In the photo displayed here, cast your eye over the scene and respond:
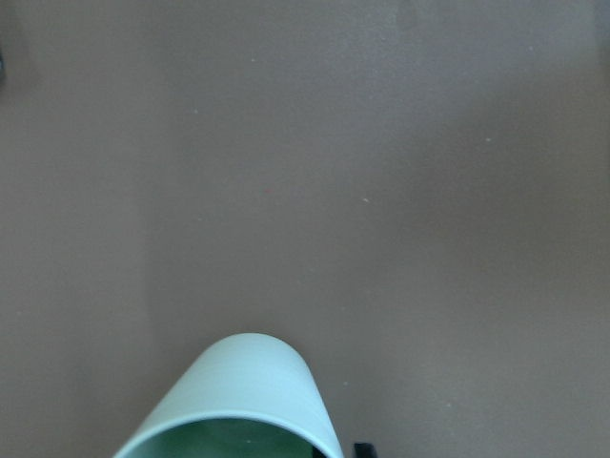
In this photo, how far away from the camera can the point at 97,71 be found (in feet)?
0.682

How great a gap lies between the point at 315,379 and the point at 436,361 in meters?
0.056

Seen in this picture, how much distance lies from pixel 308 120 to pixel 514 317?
0.128m

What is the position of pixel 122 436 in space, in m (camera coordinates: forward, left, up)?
(0.215, 0.090, -0.102)

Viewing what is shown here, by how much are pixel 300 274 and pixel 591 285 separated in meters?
0.128

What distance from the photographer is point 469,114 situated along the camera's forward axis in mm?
194

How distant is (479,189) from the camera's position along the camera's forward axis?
195 mm

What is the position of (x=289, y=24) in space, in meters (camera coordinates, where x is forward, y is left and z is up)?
(0.199, 0.008, 0.092)

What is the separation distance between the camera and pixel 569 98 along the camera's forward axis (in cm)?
19.0

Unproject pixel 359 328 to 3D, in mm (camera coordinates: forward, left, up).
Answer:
(203, -25, -46)

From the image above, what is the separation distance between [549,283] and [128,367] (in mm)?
199

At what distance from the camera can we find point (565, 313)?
19.5 cm

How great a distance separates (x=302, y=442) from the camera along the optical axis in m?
0.202

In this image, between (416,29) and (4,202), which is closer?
(416,29)

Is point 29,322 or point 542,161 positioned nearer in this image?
point 542,161

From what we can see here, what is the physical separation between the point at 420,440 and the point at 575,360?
0.255 feet

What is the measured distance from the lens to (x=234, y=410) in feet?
0.401

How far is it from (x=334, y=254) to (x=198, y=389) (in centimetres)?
8.7

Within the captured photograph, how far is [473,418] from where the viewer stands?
0.656ft

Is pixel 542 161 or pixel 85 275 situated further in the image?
pixel 85 275

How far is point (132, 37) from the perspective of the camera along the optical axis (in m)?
0.206
